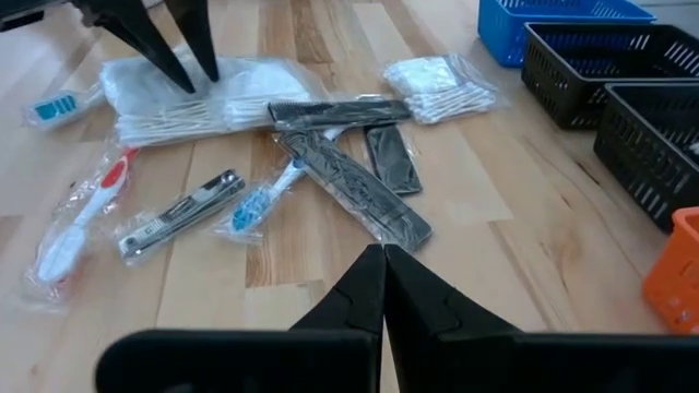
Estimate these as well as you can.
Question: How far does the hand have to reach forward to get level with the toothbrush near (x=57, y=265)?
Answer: 72 millimetres

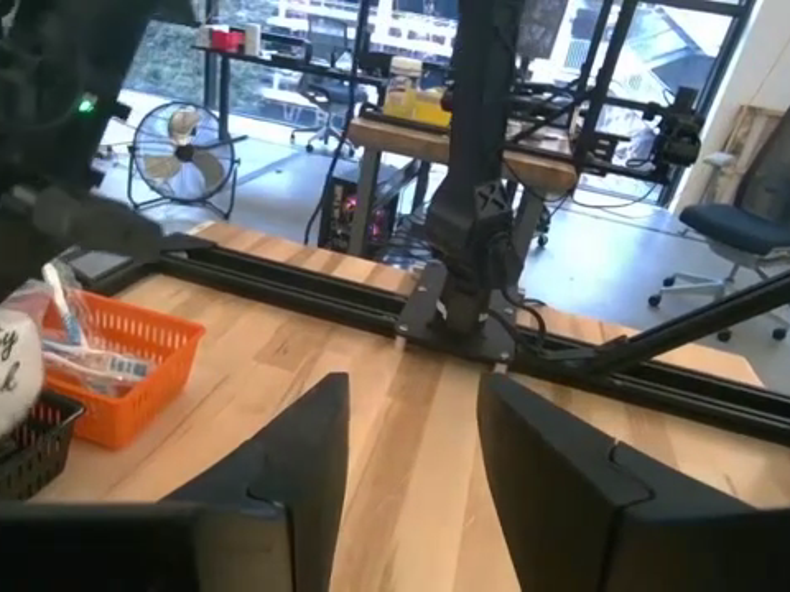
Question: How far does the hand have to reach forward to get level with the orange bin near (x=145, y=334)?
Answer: 320 millimetres

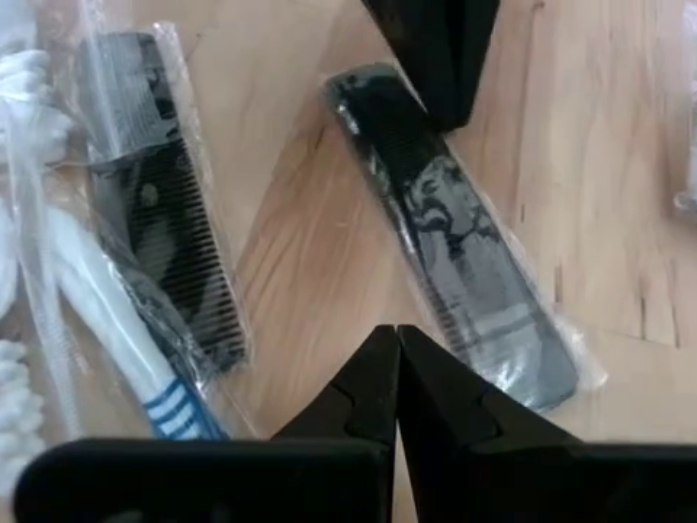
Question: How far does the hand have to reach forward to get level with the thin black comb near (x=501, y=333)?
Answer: 22 millimetres

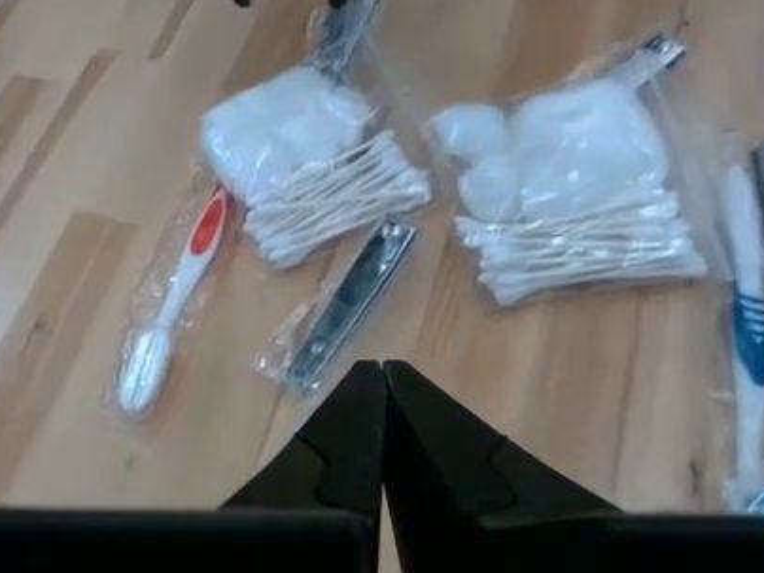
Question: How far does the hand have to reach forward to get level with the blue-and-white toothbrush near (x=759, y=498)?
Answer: 64 millimetres

